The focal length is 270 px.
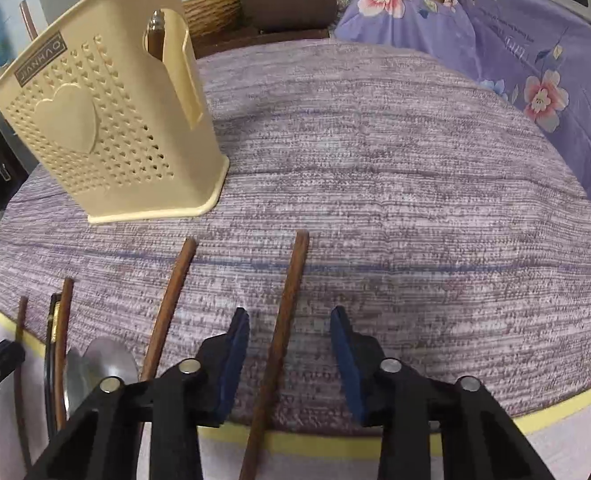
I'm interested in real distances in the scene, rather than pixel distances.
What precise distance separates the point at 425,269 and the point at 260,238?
0.10 metres

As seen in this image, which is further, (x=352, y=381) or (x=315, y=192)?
(x=315, y=192)

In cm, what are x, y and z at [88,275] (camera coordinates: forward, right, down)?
(16.1, -15.5, 2.6)

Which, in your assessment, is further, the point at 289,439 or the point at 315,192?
the point at 315,192

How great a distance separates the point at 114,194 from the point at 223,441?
0.570 feet

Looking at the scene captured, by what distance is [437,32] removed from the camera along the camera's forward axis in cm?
45.1

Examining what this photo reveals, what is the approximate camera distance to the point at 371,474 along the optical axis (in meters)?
0.08

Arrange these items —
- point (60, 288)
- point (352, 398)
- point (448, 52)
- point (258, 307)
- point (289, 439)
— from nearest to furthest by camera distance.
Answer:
point (352, 398)
point (289, 439)
point (258, 307)
point (60, 288)
point (448, 52)

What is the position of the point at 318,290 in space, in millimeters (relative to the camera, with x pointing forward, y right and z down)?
(138, 12, 26)

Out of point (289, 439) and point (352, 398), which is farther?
point (289, 439)

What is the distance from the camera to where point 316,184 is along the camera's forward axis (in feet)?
0.59

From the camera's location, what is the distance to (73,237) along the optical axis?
7.34 inches

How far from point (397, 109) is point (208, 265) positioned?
21.8 centimetres

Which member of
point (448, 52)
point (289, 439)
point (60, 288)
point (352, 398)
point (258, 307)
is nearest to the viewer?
point (352, 398)

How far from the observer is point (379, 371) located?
2.87 inches

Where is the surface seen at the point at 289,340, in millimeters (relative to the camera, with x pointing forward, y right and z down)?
(125, -3, 48)

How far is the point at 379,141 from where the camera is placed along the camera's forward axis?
0.20 metres

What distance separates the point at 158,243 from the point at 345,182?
133mm

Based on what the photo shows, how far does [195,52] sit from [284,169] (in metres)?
0.58

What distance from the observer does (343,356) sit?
0.09 m

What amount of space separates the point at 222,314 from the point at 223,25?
77.1 cm

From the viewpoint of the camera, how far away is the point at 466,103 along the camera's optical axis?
0.755 feet

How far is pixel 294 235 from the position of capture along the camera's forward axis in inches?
6.27
